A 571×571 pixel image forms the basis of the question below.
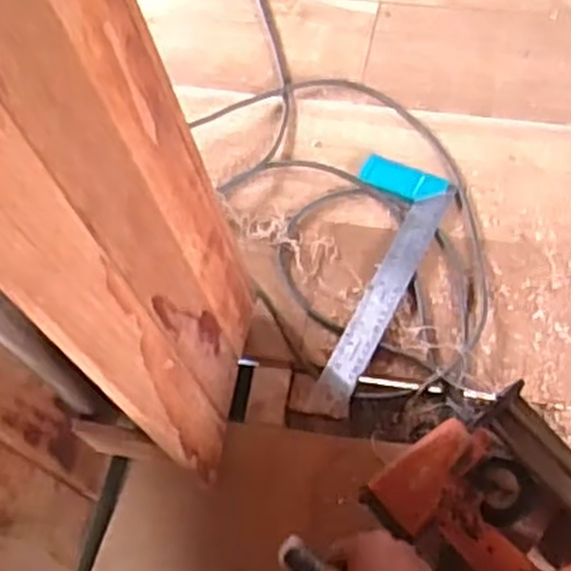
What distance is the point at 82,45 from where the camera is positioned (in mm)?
469

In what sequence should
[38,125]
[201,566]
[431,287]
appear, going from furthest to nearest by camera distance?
[431,287]
[201,566]
[38,125]

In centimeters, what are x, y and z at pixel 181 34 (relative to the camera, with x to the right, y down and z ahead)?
(-13.2, -32.3, 107.4)

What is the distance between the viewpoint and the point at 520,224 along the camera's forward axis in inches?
35.22

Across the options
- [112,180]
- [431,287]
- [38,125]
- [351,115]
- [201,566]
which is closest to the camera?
[38,125]

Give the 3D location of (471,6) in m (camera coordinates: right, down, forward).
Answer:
(0.238, -0.359, 1.036)

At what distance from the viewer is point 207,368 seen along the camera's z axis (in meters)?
0.77

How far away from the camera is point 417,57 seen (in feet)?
3.33

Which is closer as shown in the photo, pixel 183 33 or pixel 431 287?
pixel 431 287

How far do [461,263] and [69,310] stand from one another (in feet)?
1.67

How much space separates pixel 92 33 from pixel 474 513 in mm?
498

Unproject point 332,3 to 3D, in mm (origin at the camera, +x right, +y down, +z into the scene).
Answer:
(62, -371, 1078)

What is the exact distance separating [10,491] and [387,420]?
36.2cm

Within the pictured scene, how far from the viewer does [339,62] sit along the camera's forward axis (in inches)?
40.68

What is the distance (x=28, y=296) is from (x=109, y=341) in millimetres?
110

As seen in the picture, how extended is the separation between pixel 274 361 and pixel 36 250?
46.9 centimetres

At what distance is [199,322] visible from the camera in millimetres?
729

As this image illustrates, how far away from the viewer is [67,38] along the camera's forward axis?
1.484ft

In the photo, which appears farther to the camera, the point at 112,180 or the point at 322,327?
the point at 322,327

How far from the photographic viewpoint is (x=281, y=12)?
1.08m

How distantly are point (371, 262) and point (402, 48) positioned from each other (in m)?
0.30

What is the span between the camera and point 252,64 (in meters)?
1.05

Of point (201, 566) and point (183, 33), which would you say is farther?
point (183, 33)
